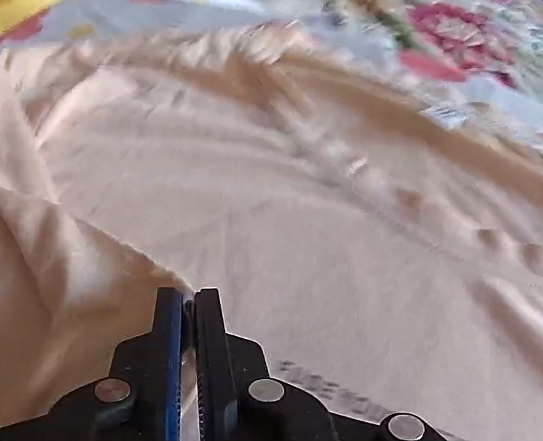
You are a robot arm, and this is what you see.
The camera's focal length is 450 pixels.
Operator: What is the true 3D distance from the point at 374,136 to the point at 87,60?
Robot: A straight line from the point at 374,136 to the point at 87,60 would be 150 millimetres long.
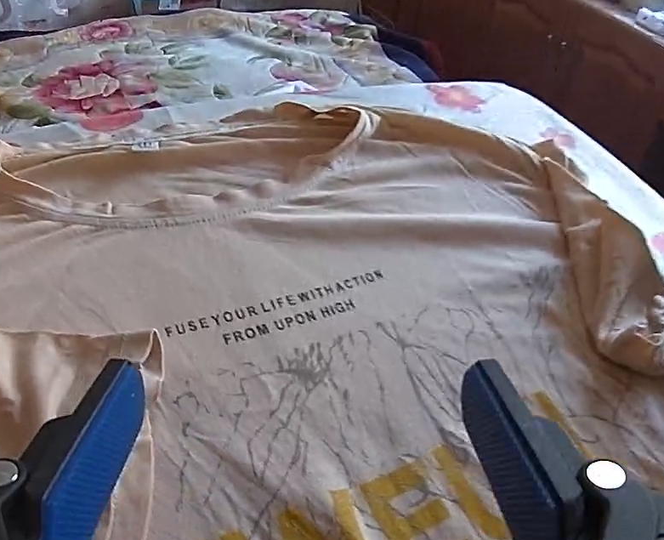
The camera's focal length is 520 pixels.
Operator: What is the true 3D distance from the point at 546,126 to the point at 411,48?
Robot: A straight line from the point at 546,126 to the point at 411,48 would be 934 millimetres long.
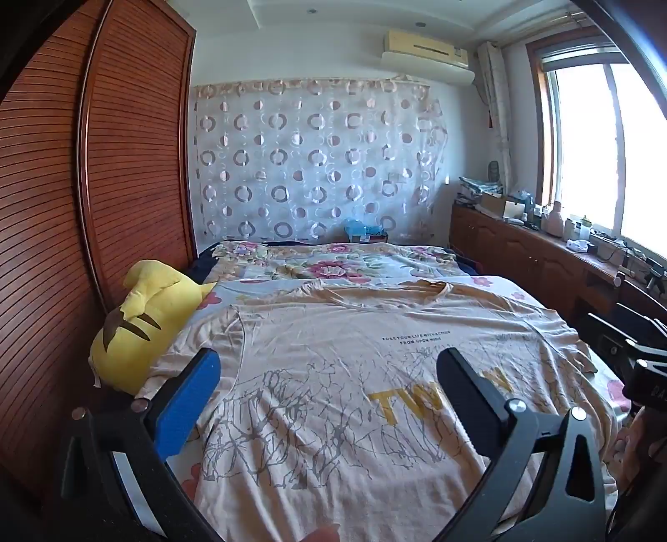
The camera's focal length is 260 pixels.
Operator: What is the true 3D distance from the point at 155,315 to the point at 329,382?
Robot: A straight line from the point at 155,315 to the point at 329,382 would be 457 millimetres long.
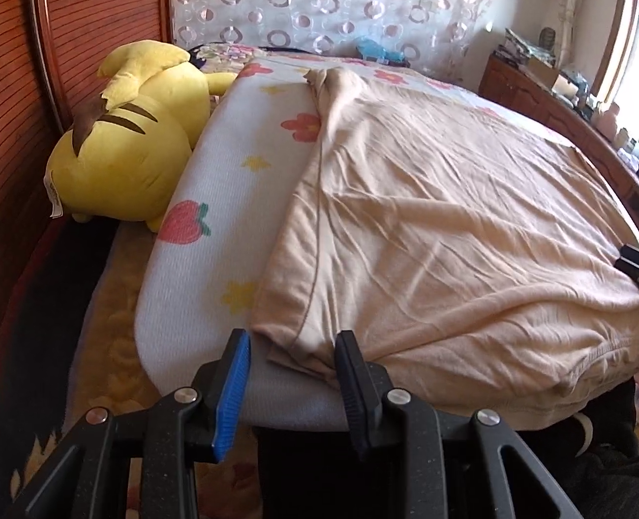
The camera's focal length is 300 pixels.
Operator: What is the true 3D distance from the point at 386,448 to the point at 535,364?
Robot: A straight line from the point at 386,448 to the point at 535,364 would be 99 millimetres long.
